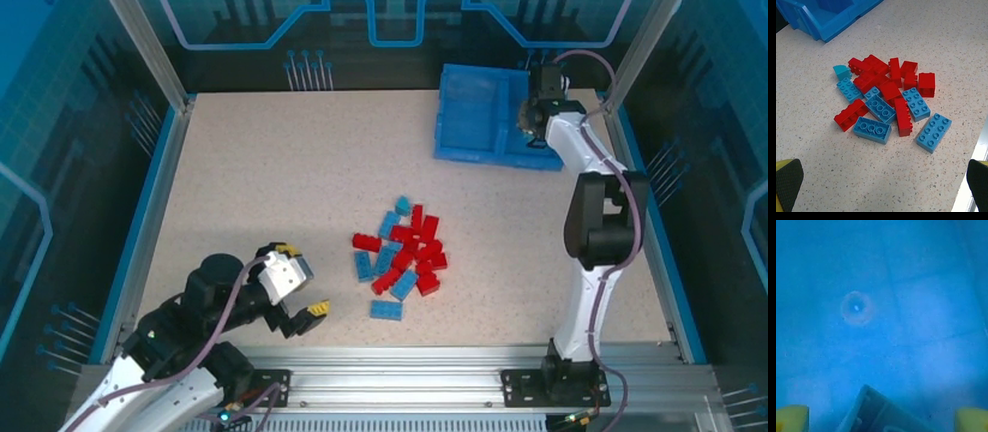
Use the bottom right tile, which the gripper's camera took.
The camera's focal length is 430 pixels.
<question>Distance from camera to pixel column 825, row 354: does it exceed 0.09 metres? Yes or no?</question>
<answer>yes</answer>
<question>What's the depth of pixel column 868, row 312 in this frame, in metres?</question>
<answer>0.223 metres or so.</answer>
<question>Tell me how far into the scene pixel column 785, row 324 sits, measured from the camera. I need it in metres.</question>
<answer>I'd estimate 0.222 metres.</answer>
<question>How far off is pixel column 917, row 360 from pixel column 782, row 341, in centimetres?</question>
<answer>The distance is about 6.9 centimetres.</answer>
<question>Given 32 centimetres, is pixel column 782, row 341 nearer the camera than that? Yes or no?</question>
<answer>yes</answer>
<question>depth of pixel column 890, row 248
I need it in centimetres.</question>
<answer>23.0 centimetres.</answer>
